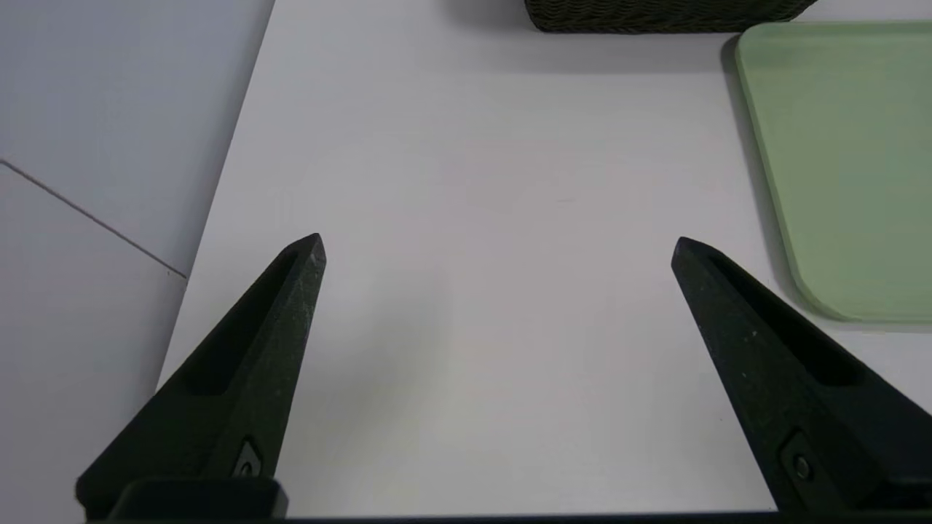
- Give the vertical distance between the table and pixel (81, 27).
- 13.4 cm.
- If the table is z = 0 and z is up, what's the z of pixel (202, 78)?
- 4.3 cm.
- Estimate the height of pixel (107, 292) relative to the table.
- 5.3 cm.
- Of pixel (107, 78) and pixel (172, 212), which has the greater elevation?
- Pixel (107, 78).
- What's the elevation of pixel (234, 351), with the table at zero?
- 22.5 cm.
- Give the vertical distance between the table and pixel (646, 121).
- 0.0 cm.
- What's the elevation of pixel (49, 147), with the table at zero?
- 12.1 cm.
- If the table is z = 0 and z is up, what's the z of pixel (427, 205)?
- 0.0 cm.
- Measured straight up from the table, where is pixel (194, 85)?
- 4.6 cm.
